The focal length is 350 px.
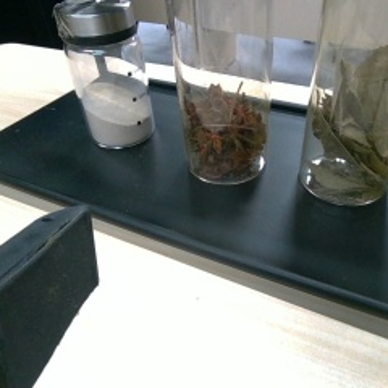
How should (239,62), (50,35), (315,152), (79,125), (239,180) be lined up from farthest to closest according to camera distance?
(50,35)
(79,125)
(239,180)
(315,152)
(239,62)

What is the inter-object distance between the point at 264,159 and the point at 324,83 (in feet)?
0.274

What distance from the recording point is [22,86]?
45.7cm

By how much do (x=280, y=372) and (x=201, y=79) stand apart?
0.170m

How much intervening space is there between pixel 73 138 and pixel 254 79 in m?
0.187

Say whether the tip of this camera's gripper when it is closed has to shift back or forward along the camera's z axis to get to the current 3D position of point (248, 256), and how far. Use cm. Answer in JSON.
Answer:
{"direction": "forward", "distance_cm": 10.1}

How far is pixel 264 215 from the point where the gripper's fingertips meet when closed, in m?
0.130

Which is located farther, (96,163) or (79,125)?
(79,125)

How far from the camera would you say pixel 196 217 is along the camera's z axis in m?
0.242

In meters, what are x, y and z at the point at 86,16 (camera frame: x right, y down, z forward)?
(-0.072, -0.120, 0.245)

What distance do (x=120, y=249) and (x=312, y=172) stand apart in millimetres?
141

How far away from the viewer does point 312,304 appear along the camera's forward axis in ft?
0.632

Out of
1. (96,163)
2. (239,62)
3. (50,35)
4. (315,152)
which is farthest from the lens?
(50,35)

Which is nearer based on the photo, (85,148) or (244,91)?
(244,91)

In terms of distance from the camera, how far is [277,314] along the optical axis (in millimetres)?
190

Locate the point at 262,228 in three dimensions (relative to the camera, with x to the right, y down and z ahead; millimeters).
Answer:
(46, 23, 229)

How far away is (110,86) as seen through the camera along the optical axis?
27.6 cm

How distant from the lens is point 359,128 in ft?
0.652

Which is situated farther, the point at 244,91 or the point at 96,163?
the point at 96,163

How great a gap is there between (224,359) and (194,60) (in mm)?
168

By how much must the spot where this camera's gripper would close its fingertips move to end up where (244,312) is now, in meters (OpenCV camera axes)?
(0.009, 0.057, 0.082)

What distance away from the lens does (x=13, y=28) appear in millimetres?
1321

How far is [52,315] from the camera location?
7.4cm

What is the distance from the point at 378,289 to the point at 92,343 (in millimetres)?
156

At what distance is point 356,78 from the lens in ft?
0.600

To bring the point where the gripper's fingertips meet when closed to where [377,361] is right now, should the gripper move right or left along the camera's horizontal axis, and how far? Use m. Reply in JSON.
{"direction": "right", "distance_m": 0.072}

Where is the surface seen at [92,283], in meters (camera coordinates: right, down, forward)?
(-0.025, 0.023, 0.091)
